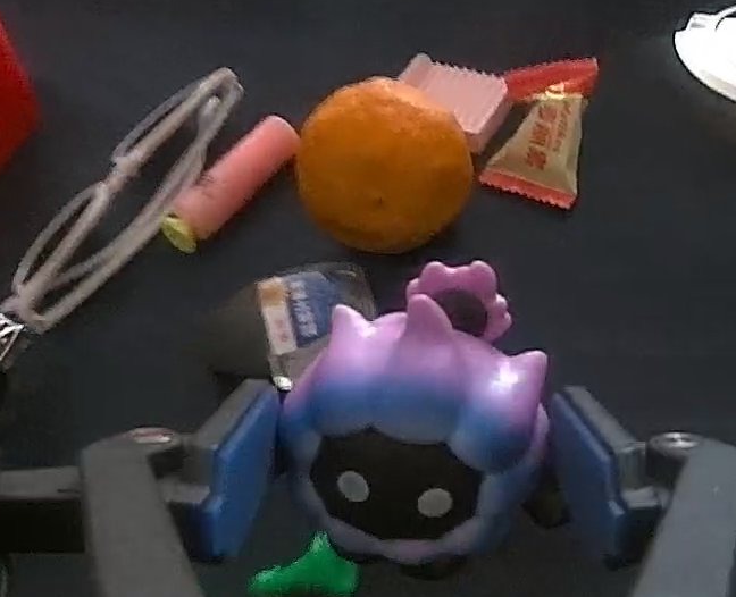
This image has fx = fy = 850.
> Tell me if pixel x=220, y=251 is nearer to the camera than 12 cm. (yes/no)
No.
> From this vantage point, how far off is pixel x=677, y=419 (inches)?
Somewhere near 9 in.
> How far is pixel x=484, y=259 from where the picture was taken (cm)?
Roughly 26 cm.
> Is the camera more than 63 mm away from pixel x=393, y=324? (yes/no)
Yes.
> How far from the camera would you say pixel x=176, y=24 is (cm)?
Depth: 38 cm.
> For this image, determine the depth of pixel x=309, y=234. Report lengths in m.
Estimated at 0.29 m.
